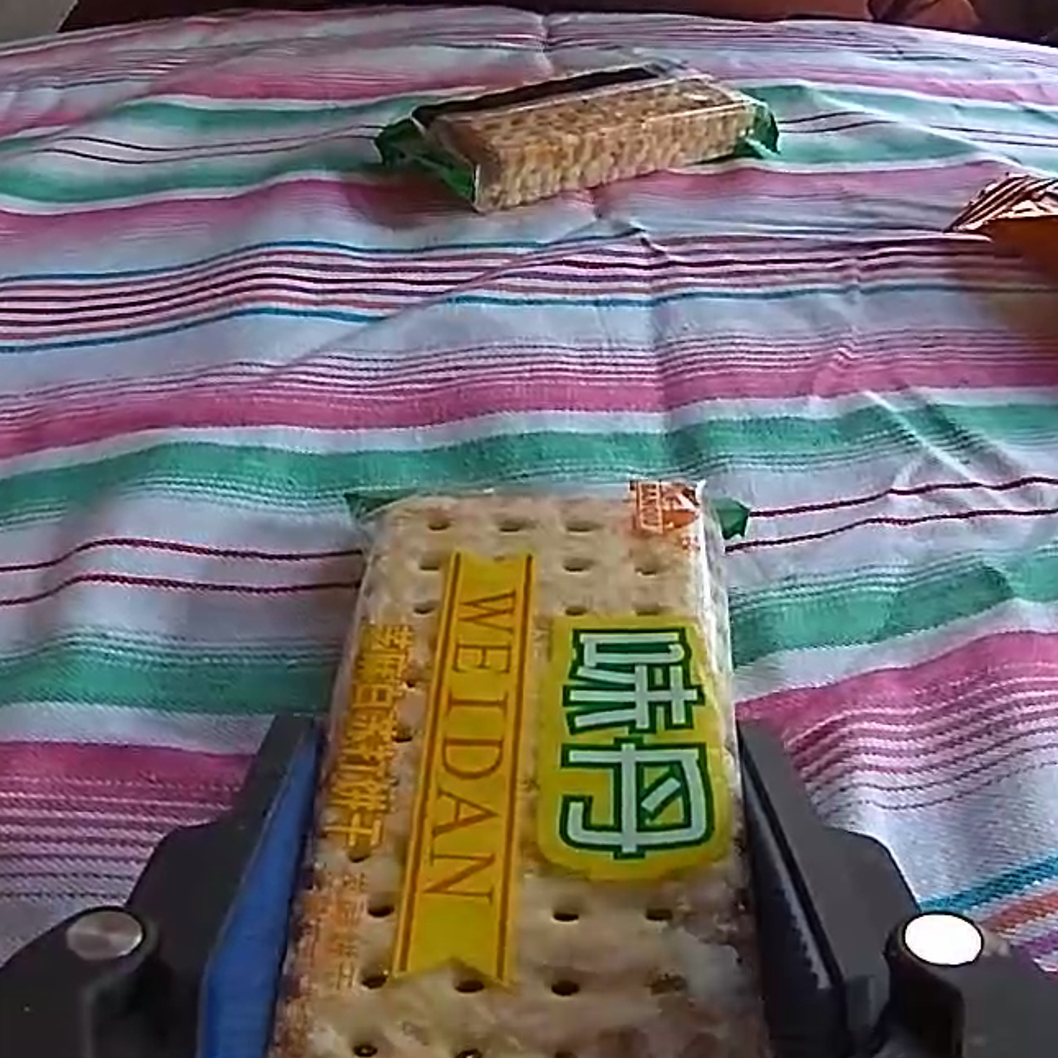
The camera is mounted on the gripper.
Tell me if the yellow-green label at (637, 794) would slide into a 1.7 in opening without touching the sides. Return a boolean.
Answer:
True
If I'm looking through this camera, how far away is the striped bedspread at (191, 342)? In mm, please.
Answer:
Roughly 207 mm.
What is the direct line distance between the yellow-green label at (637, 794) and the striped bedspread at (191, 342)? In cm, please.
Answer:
Roughly 14.8 cm.
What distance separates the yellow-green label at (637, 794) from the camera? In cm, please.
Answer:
Roughly 10.2 cm.
